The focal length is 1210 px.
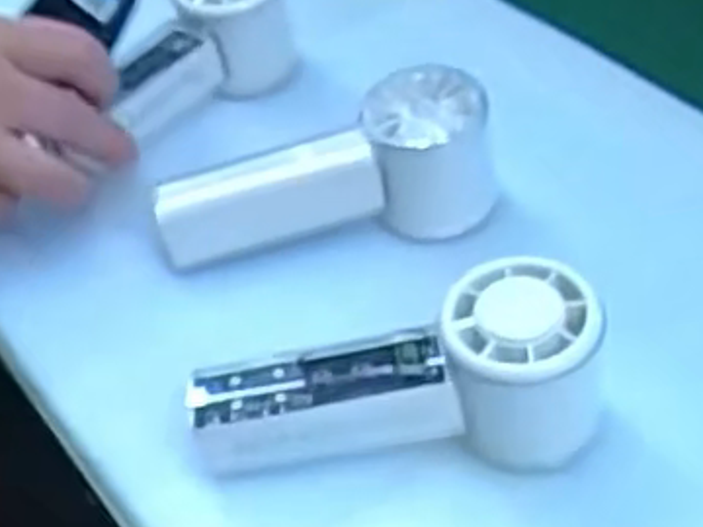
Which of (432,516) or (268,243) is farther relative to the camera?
(268,243)

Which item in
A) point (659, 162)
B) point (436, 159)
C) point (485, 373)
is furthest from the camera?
point (659, 162)

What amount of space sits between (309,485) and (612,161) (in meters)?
0.246

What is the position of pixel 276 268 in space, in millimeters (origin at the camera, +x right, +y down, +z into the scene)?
(-33, 2, 539)

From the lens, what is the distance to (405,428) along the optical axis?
443 mm

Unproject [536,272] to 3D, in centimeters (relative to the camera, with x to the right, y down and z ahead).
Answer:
(6.7, 0.3, 44.3)

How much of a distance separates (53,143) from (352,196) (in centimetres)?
13.4

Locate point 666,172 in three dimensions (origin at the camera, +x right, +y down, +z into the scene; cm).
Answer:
(15.0, -4.3, 57.5)

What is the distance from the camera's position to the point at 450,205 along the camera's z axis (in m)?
0.534

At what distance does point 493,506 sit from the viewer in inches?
17.45

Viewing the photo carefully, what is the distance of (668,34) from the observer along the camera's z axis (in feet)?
3.680

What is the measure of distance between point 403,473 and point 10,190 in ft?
0.699

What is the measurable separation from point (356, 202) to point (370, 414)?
121 mm

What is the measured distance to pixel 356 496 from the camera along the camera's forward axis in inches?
17.75

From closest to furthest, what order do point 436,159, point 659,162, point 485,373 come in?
point 485,373, point 436,159, point 659,162

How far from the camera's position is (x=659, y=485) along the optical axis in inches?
17.51

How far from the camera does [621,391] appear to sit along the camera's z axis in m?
0.472

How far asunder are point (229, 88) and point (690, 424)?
28.7 centimetres

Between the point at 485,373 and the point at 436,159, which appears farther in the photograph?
the point at 436,159

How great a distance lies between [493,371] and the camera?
418 millimetres

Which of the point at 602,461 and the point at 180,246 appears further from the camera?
the point at 180,246

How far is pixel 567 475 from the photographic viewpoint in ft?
1.469

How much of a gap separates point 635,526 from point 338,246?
0.179m
